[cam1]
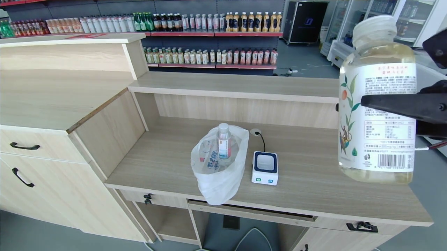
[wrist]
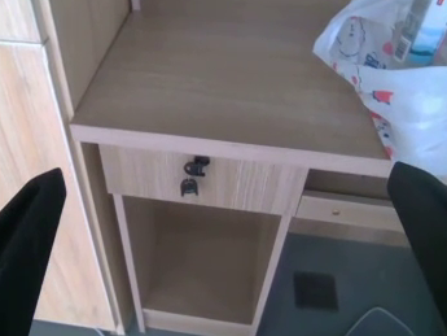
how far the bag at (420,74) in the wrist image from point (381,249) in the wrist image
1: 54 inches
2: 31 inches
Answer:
2: 31 inches
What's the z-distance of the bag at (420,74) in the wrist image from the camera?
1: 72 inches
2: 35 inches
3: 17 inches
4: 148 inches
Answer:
3: 17 inches
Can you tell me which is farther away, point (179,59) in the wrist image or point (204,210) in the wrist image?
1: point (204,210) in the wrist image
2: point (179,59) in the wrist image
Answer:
1: point (204,210) in the wrist image
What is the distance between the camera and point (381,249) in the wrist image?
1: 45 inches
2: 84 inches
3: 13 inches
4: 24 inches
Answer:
1: 45 inches
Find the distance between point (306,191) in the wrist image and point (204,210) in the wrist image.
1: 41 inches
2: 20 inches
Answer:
2: 20 inches
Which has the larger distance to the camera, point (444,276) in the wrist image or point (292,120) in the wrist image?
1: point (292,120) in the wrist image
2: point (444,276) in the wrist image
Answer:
1: point (292,120) in the wrist image
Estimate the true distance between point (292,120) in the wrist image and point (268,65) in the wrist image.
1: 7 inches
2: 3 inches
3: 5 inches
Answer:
3: 5 inches
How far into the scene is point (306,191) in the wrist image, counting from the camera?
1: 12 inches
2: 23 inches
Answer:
2: 23 inches
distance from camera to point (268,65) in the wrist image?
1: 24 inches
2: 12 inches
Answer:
1: 24 inches
